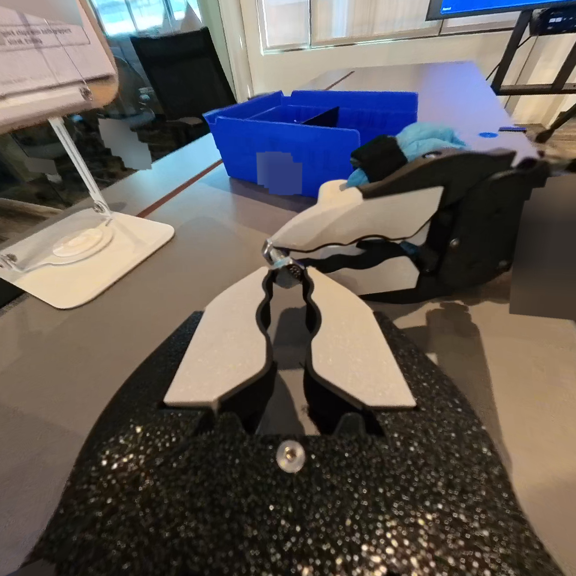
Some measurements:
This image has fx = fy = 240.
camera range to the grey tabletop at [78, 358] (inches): 8.6
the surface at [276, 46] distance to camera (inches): 132.2
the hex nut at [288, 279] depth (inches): 5.4
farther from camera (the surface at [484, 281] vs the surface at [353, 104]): surface at [353, 104]
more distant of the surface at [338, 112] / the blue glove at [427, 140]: surface at [338, 112]
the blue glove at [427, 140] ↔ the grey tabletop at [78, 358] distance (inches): 12.8
